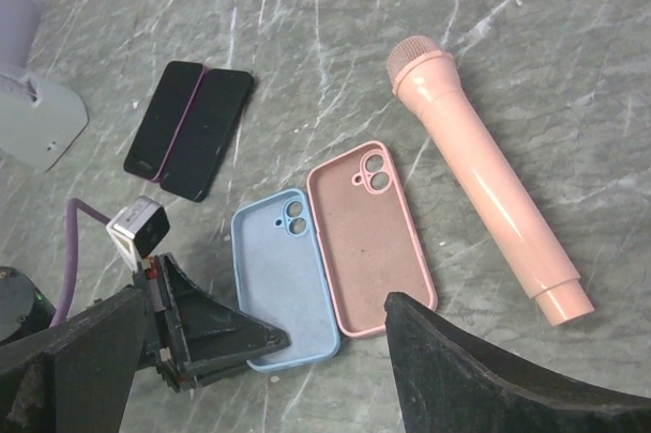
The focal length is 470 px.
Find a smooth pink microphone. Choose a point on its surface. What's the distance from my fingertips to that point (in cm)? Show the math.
Where the fingertips would meet: at (262, 300), depth ~ 14.9 cm
Smooth pink microphone: at (482, 179), depth ~ 30.6 cm
Forward = object depth - fingertip depth = 30.6 - 14.9 = 15.7 cm
Right of the fingertips ~ 13.9 cm
Down from the fingertips ~ -6.0 cm
Total distance = sqrt(forward**2 + right**2 + down**2) = sqrt(15.7**2 + 13.9**2 + (-6.0)**2) = 21.8 cm
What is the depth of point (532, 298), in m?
0.287
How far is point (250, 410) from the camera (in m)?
0.386
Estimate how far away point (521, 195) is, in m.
0.294
